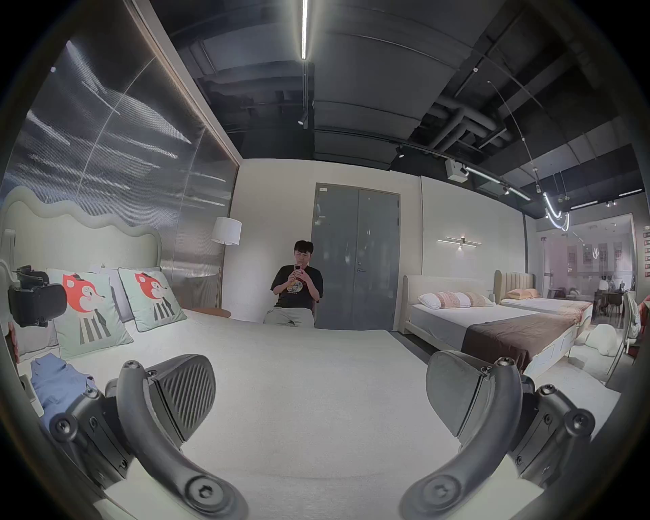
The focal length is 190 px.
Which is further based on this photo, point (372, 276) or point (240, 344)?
point (372, 276)

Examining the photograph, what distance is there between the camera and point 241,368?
651mm

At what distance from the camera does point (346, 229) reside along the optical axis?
3011 mm

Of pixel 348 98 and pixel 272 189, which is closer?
pixel 348 98

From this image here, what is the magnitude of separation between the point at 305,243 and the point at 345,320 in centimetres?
155.8

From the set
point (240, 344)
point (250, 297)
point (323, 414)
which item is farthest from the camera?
point (250, 297)

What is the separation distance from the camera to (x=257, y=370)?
0.659m

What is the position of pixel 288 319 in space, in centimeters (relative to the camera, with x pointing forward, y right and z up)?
(157.2, -31.0, -49.1)

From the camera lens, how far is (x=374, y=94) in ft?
4.954

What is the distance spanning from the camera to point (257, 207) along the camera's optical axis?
2.937 m

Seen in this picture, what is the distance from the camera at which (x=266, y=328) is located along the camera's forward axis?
122.1 cm

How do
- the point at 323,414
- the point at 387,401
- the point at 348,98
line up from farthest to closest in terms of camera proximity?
1. the point at 348,98
2. the point at 387,401
3. the point at 323,414

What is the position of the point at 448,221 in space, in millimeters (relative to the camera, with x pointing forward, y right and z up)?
(3101, 2325, 752)

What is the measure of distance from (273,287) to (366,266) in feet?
5.254

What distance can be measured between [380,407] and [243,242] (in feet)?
9.537

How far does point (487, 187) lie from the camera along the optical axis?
3018 millimetres

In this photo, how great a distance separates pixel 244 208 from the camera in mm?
2927

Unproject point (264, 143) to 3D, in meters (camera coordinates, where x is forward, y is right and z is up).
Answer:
(3.032, -1.113, 2.180)

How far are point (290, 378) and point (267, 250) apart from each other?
96.80 inches

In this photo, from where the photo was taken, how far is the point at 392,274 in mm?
3017

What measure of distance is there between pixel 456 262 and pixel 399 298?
1356 mm

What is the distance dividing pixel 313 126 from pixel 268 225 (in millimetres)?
1627
